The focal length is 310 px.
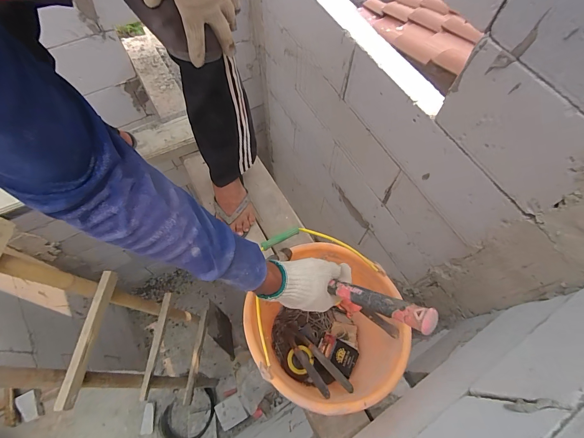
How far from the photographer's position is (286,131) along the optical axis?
1511 mm

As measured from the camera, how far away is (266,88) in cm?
153.4

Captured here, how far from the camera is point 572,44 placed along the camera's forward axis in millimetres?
429

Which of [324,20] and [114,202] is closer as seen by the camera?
[114,202]

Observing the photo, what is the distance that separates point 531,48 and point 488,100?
10.3 centimetres

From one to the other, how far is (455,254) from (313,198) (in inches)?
30.81

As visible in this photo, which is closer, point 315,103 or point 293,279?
point 293,279

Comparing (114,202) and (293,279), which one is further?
(293,279)

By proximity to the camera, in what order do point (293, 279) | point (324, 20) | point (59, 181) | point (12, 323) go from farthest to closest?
1. point (12, 323)
2. point (324, 20)
3. point (293, 279)
4. point (59, 181)

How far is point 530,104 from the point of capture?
0.502 metres

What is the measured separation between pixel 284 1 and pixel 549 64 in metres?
0.841

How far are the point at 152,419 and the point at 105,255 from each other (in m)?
1.198

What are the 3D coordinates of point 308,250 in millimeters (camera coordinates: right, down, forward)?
(35, 69, 673)

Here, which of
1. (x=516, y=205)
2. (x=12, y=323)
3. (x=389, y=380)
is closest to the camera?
(x=389, y=380)

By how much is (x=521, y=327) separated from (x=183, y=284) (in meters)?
2.384

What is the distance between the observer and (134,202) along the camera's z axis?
0.296 metres

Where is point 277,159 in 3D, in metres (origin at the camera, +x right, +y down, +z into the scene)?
(-0.076, -0.316, 1.662)

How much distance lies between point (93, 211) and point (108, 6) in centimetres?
112.4

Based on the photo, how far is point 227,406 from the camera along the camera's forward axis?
2184 mm

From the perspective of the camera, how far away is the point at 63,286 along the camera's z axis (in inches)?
45.21

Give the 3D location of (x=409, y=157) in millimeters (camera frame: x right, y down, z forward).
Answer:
(313, -164, 837)

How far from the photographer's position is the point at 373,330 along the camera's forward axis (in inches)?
26.16

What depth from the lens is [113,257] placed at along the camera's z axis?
191.2cm
